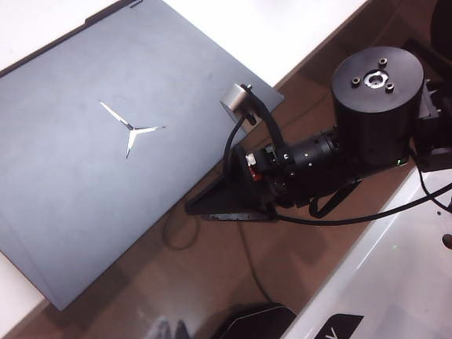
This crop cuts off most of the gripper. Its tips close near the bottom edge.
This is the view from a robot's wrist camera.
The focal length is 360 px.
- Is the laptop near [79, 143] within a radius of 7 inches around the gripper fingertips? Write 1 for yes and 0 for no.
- 0
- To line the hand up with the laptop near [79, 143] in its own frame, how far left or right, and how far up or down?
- left by 5.3 inches and down by 2.6 inches
